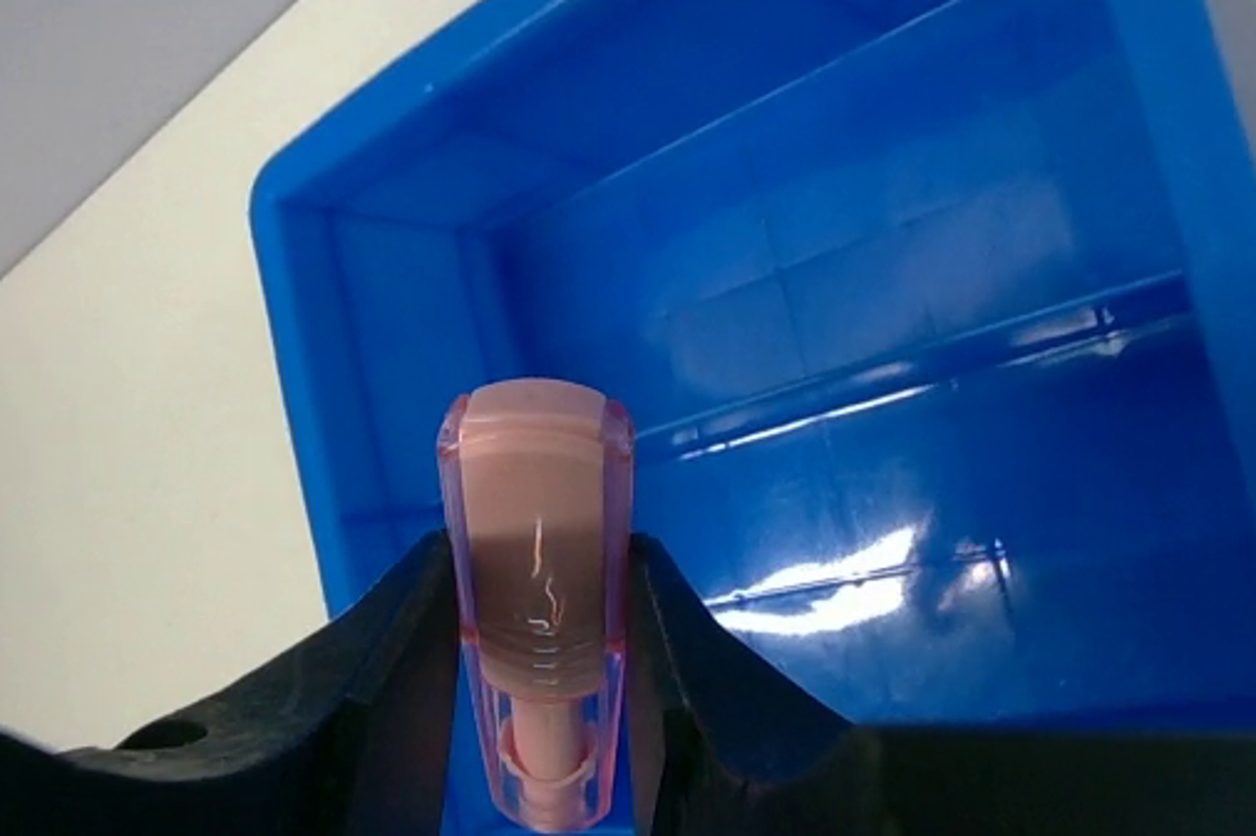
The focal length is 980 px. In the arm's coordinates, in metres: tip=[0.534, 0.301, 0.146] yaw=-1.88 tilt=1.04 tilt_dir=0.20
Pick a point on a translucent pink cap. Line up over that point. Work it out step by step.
Translucent pink cap: at (534, 450)
Where the gripper would land: (855, 508)
Offset right in the image: about 0.014 m (as if seen from straight overhead; perspective puts the point's pixel left of the landing spot)
Offset up in the image: about 0.017 m
Image right, in the arm's axes = (cos(yaw), sin(yaw)) = (cos(-1.88), sin(-1.88)) = (-0.304, -0.953)
Image up, in the arm's axes = (-sin(yaw), cos(yaw)) = (0.953, -0.304)
Move = offset right * image right + offset up * image up = 0.014 * (-0.304, -0.953) + 0.017 * (0.953, -0.304) = (0.012, -0.019) m
Goal = tip + move = (0.534, 0.301) + (0.012, -0.019) = (0.546, 0.282) m
Length of the move = sqrt(0.012^2 + (-0.019)^2) = 0.022 m
Lined up before the move (within 0.02 m)? 0.022 >= 0.02, so no
